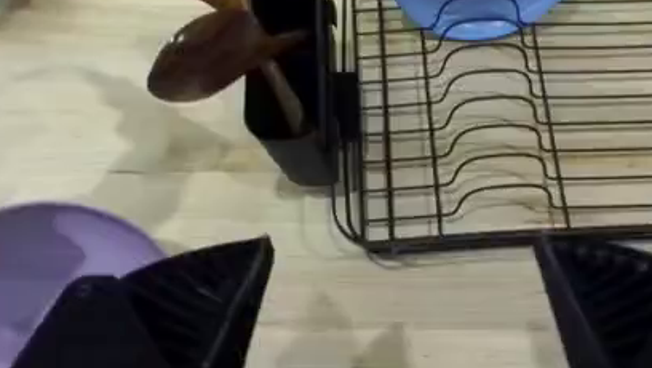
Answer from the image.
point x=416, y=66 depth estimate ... 21.9 inches
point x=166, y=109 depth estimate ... 22.3 inches
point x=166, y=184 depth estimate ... 21.1 inches
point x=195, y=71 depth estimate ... 12.4 inches
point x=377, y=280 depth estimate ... 19.0 inches
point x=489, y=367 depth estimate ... 17.6 inches
